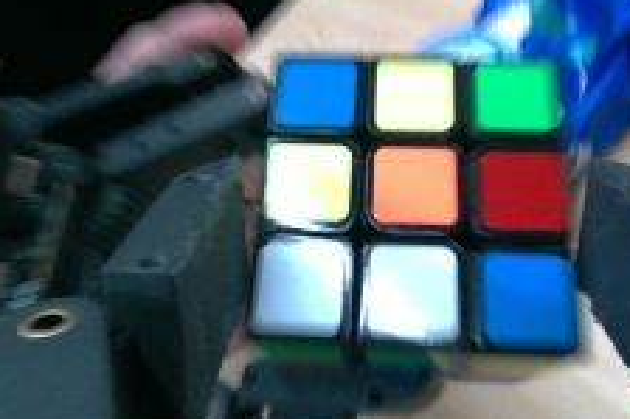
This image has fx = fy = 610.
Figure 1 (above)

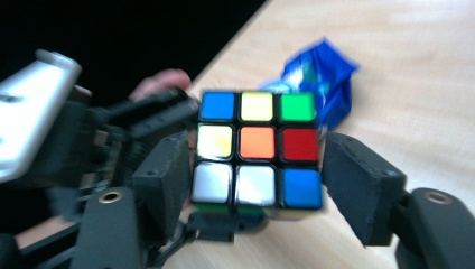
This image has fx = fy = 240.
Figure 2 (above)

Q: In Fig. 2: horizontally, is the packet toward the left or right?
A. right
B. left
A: A.
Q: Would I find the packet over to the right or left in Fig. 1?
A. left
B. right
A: B.
